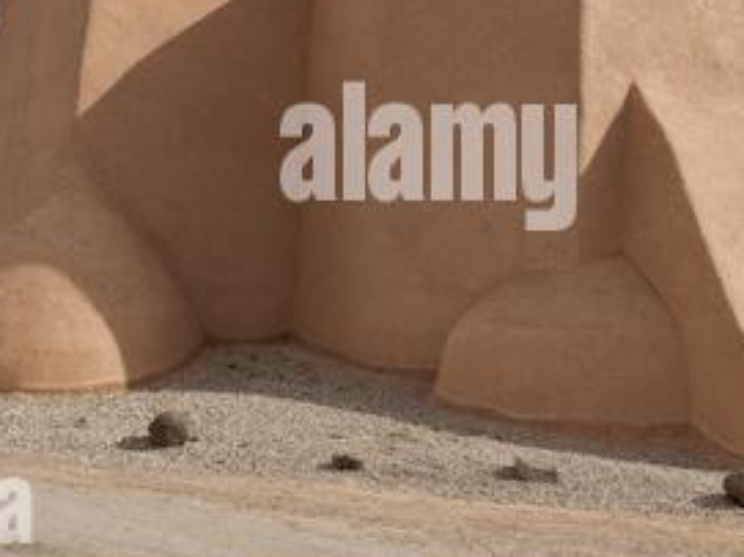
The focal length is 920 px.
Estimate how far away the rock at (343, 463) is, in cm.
854.7
